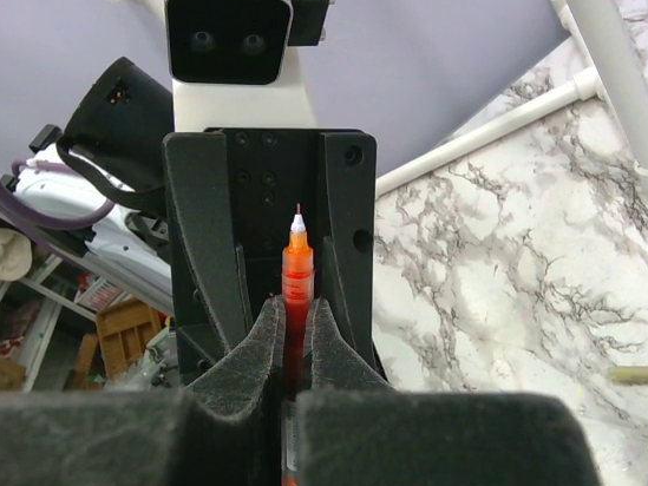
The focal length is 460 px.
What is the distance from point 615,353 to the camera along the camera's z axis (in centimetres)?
37.6

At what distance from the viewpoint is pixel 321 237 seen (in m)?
0.18

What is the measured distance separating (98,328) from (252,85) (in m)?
2.42

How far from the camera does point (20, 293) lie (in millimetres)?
2589

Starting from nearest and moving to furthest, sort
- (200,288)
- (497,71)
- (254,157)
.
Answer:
1. (200,288)
2. (254,157)
3. (497,71)

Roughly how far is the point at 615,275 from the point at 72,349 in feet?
9.14

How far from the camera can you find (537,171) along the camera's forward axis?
0.54 m

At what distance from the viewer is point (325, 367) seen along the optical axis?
8.8 centimetres

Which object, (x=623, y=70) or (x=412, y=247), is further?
(x=412, y=247)

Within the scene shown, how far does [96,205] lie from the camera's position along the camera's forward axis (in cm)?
38.3

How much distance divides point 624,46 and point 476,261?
26.2 cm

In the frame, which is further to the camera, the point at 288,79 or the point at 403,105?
the point at 403,105

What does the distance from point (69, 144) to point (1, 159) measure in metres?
0.50

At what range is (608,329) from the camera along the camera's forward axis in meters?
0.39

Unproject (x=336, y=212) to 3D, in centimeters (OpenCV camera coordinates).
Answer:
(0.5, -1.1, 16.8)

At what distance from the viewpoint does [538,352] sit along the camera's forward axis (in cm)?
41.9

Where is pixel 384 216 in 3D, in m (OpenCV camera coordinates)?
(0.090, -0.039, 0.693)

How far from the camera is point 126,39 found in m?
0.58

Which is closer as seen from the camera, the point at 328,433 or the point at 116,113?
the point at 328,433

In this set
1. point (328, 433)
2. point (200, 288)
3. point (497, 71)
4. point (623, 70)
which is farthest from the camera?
point (497, 71)

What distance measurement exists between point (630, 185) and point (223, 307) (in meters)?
0.46

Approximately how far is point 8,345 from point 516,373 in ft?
9.22

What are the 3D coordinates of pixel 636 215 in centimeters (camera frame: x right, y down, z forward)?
(29.4, -2.6, 43.2)
